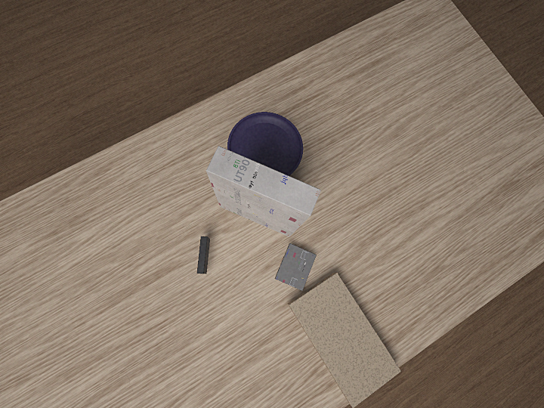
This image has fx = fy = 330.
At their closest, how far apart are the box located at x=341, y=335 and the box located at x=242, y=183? About 10 cm
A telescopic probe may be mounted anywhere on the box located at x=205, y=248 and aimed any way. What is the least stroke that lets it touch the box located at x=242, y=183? About 6 cm
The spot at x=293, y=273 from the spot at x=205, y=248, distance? About 16 cm
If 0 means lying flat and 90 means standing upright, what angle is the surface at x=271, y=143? About 0 degrees
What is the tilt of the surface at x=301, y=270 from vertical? About 90 degrees
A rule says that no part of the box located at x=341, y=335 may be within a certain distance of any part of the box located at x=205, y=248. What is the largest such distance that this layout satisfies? About 15 cm
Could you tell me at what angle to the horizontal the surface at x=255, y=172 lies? About 0 degrees
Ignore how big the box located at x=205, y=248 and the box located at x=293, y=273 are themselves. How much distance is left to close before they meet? About 12 cm
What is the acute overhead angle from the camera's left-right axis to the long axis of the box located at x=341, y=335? About 58 degrees
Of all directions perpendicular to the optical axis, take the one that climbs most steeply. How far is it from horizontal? About 13 degrees
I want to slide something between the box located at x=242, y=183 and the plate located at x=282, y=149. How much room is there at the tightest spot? About 3 cm
